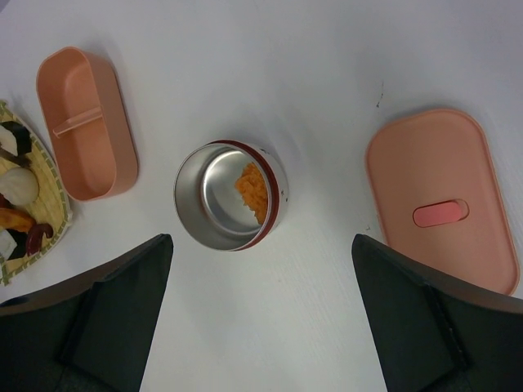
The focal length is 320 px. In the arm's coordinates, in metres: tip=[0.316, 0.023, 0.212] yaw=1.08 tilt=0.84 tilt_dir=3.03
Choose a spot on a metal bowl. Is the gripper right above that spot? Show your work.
Metal bowl: pixel (213, 214)
Going straight down, the gripper lands at: (336, 199)
Offset right in the picture: about -0.142 m
Offset up in the picture: about -0.020 m
Picture right, in the arm's axes = (cos(yaw), sin(yaw)) = (cos(1.08), sin(1.08)) = (0.471, 0.882)
Picture up, in the arm's axes = (-sin(yaw), cos(yaw)) = (-0.882, 0.471)
Move = offset right * picture right + offset up * picture up = -0.142 * (0.471, 0.882) + (-0.020) * (-0.882, 0.471) = (-0.049, -0.135) m
New position = tip + move = (0.316, 0.023) + (-0.049, -0.135) = (0.267, -0.112) m
Length of the move = sqrt((-0.049)^2 + (-0.135)^2) = 0.144 m
Lined up (within 0.02 m)? 0.144 >= 0.02, so no
